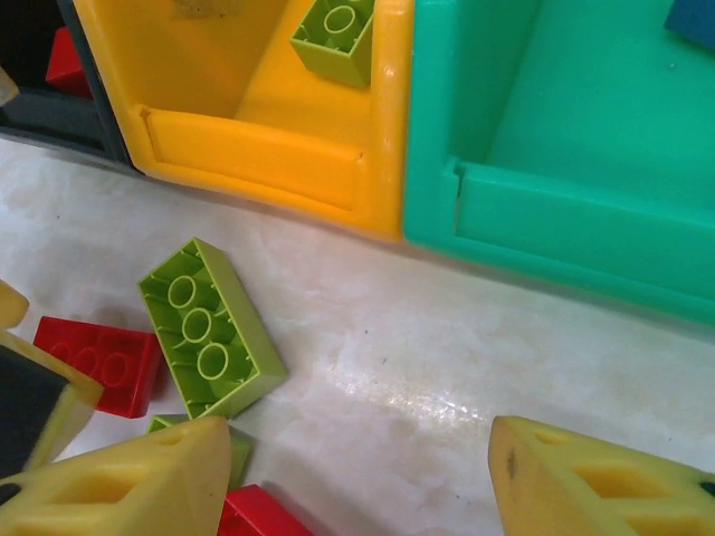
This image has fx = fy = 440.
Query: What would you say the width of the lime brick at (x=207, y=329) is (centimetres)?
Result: 4 centimetres
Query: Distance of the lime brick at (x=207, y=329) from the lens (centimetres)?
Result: 16 centimetres
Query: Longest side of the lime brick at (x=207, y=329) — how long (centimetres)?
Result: 7 centimetres
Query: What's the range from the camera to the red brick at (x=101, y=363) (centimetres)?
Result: 17 centimetres
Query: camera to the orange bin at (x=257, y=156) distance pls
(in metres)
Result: 0.15 metres
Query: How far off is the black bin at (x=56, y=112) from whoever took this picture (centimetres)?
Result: 19 centimetres
